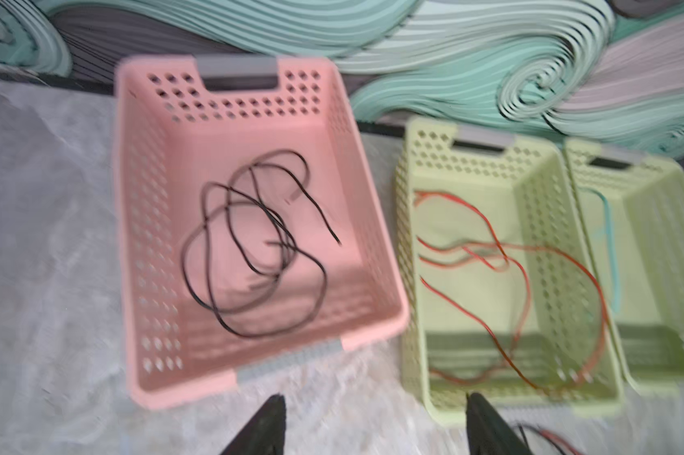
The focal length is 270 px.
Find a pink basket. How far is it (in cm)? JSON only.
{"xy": [191, 133], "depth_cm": 33.3}
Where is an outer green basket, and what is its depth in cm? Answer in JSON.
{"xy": [516, 183], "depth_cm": 41.4}
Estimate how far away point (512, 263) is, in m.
0.380
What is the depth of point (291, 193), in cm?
33.9
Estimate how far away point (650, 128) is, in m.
0.484
